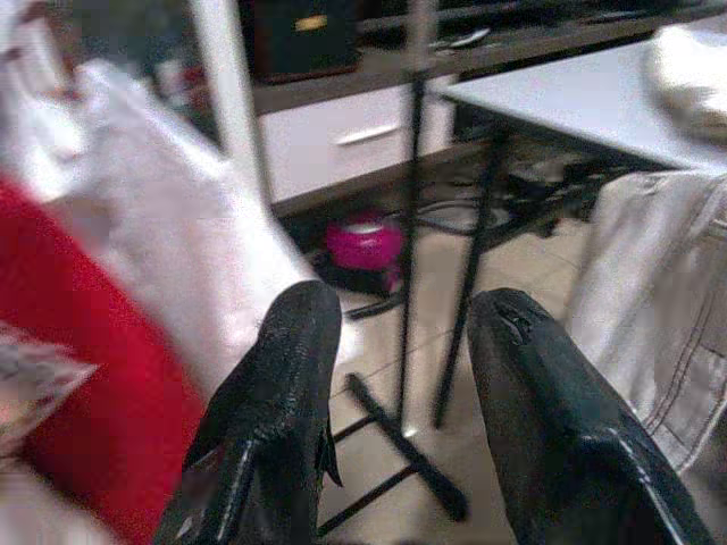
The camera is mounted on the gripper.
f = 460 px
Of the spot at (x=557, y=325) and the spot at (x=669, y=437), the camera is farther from the spot at (x=669, y=437).
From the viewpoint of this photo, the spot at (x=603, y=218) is 12.5 in away.
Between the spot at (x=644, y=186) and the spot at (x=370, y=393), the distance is 33.0 in.
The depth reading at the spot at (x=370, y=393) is 41.4 in.
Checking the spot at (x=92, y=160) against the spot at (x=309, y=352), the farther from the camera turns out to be the spot at (x=92, y=160).
